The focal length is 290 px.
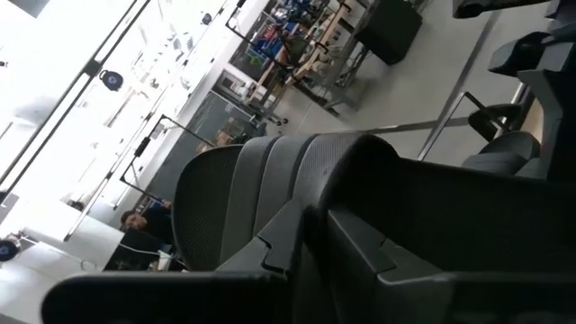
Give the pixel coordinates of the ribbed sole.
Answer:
(269,180)

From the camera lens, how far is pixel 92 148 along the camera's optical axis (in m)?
4.265

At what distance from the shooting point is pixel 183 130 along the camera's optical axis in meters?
4.350

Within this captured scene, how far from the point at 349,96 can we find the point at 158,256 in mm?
3072

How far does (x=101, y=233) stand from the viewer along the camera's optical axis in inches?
166.87

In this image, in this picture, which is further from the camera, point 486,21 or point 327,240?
point 486,21

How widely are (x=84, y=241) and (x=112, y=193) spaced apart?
76.2 centimetres

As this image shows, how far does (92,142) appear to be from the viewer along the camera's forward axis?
13.907 ft

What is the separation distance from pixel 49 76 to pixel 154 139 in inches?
63.83

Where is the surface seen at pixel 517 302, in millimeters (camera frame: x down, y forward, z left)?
(17, 34, -27)

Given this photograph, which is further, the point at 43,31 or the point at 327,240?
the point at 43,31

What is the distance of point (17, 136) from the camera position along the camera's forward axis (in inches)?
112.84

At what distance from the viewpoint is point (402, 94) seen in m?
2.955

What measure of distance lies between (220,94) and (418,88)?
114.40 inches

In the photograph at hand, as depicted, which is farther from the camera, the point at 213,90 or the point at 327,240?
the point at 213,90

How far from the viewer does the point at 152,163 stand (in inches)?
169.49

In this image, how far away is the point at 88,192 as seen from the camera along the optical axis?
430.7 cm

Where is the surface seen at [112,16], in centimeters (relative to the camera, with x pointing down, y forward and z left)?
(-153.1, 298.6, 183.2)
